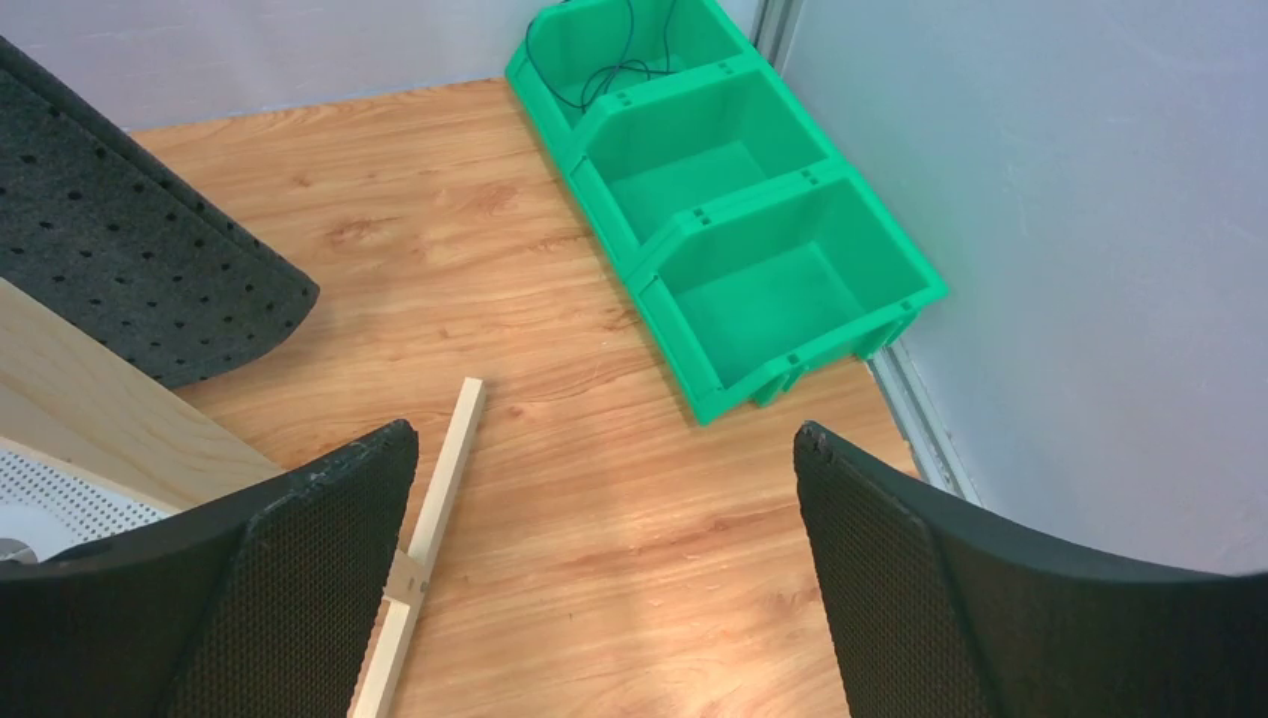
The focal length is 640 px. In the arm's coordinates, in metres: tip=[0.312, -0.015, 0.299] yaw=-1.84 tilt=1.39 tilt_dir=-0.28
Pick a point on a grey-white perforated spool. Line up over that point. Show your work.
Grey-white perforated spool: pixel (90, 509)
Where the gripper would land: (605, 615)
Gap right in the picture ≈ -0.279 m
Gap up in the picture ≈ 0.042 m
Picture right, in the arm's axes = (cos(yaw), sin(yaw)) = (cos(-1.84), sin(-1.84)) = (-0.266, -0.964)
Picture up, in the arm's axes = (-sin(yaw), cos(yaw)) = (0.964, -0.266)
Move = gap right · picture right + gap up · picture up = -0.279 · (-0.266, -0.964) + 0.042 · (0.964, -0.266) = (0.115, 0.258) m
Target = tip + move = (0.312, -0.015) + (0.115, 0.258) = (0.427, 0.243) m
Distance to move = √(0.115² + 0.258²) = 0.282 m
Lined up to begin with (within 0.02 m)? 0.282 ≥ 0.02, so no
